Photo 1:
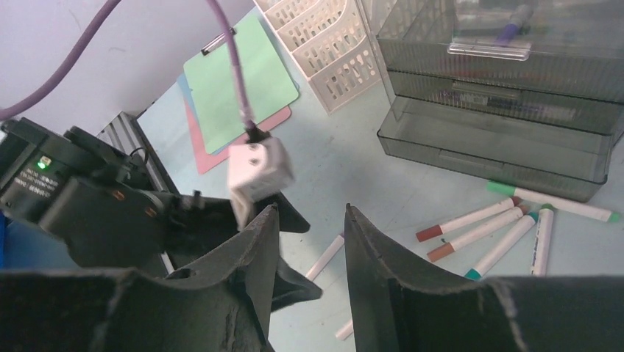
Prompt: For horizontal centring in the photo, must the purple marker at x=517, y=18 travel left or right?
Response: left

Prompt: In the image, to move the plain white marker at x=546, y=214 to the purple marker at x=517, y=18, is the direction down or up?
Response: up

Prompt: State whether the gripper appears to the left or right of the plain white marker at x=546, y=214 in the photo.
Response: left

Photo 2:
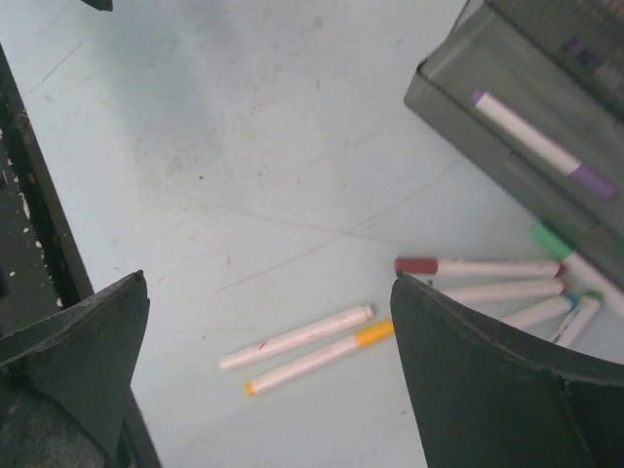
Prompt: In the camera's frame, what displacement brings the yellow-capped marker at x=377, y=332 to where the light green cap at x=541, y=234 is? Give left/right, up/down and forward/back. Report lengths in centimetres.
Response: right by 12.4 centimetres, up by 7.3 centimetres, forward by 0.0 centimetres

